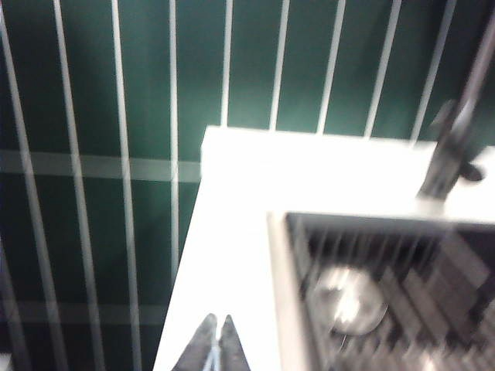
Centering the tool tip on the shiny drain seen at x=348, y=297 calls for a sideways translation of 11.5cm right.
The distance between the lens and the shiny drain seen at x=348, y=297 is 40.3cm.
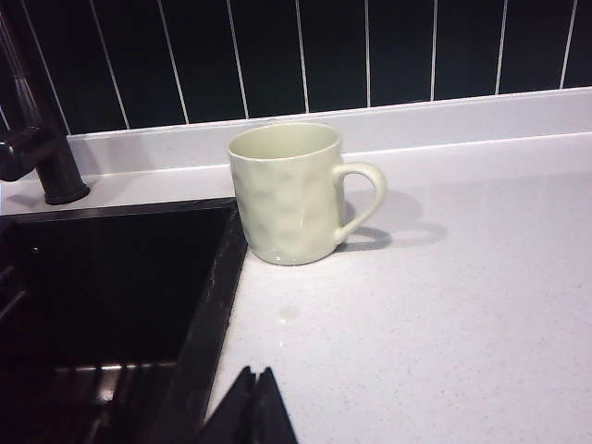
The distance between the lens and the mug is 29.7cm.
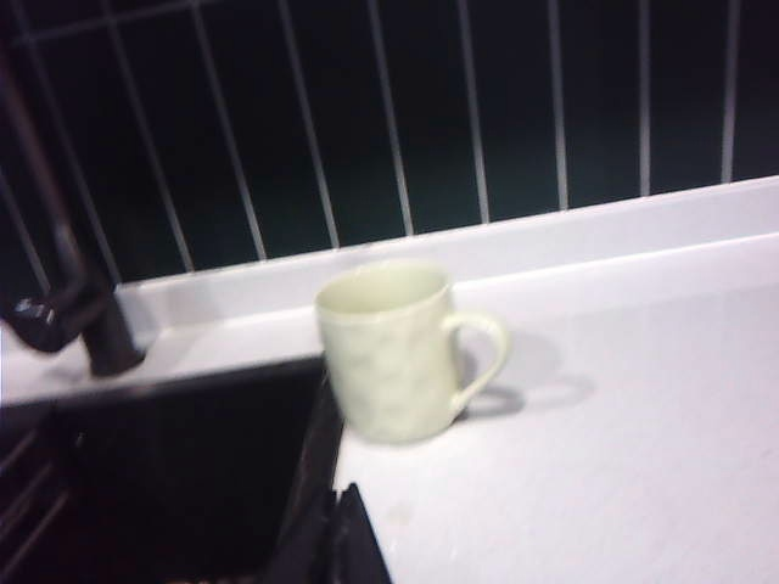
The distance between the lens and the mug is 31.6cm.
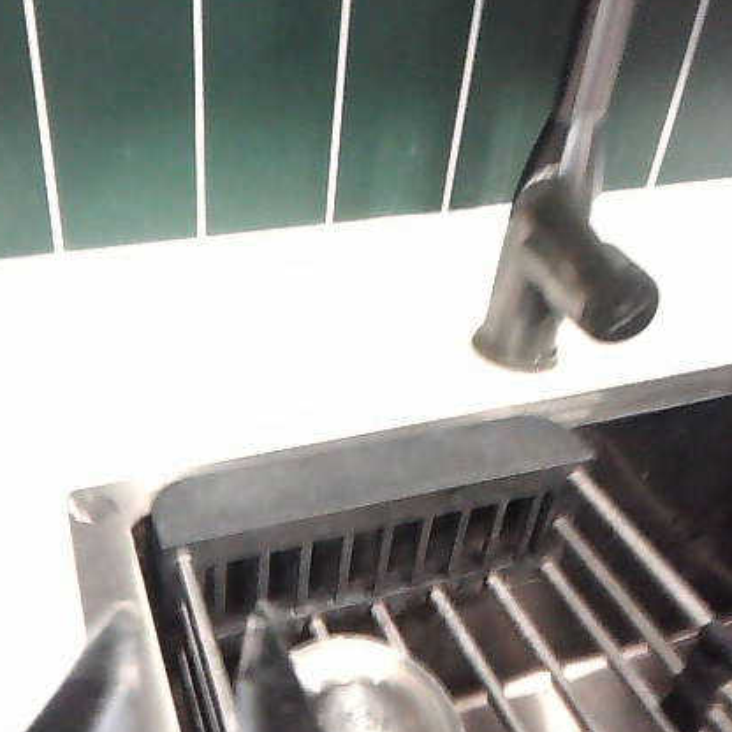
The distance between the lens and the faucet seen at x=565, y=247 is 38.2cm.
